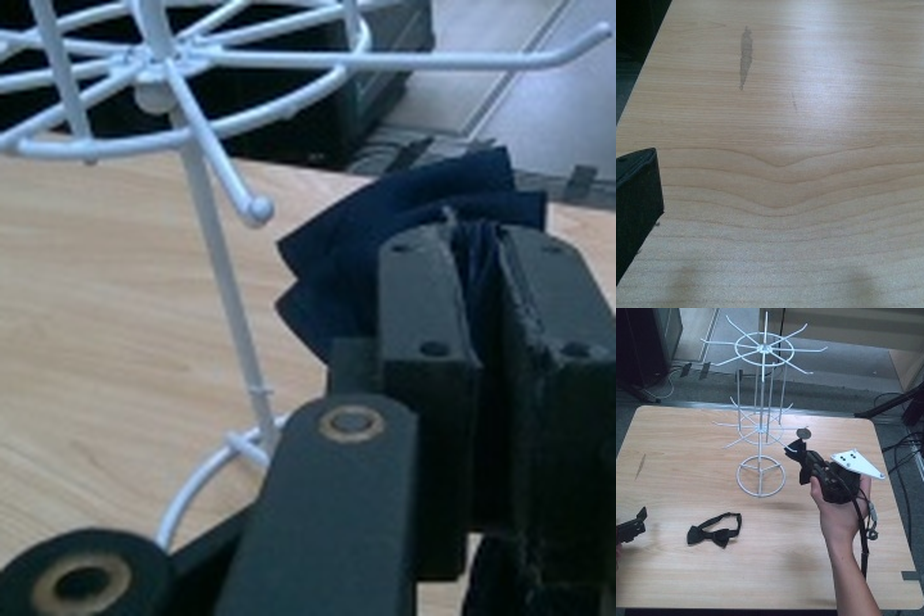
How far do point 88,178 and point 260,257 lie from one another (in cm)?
17.4

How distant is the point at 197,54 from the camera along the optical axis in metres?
0.197

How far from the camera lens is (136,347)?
1.435 feet

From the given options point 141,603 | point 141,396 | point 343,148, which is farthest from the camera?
point 343,148

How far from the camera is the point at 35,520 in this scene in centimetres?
36.2

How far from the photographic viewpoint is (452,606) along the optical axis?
29.5 cm

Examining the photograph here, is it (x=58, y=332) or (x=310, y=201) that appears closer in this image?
(x=58, y=332)

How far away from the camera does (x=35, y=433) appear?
40.3 centimetres

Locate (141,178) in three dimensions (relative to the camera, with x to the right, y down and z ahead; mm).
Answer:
(-113, -90, 575)

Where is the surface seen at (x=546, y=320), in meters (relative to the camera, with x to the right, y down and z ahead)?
(0.024, 0.001, 0.082)

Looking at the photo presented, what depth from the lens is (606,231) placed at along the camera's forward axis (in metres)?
0.448

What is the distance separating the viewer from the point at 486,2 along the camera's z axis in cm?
245.8

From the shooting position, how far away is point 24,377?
434 mm

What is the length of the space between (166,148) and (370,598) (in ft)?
0.410

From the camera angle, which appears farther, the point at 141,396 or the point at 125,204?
the point at 125,204

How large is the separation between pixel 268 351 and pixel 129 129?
1.330 m

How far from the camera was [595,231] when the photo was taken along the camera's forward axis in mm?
449

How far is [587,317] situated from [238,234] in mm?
427

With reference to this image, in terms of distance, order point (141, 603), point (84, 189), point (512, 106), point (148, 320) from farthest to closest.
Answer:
point (512, 106)
point (84, 189)
point (148, 320)
point (141, 603)

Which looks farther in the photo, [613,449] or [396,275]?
[396,275]

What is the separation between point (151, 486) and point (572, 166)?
1502 millimetres

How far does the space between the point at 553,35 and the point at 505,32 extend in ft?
0.470

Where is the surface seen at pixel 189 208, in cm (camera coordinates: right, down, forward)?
(-7.5, -6.5, 53.6)
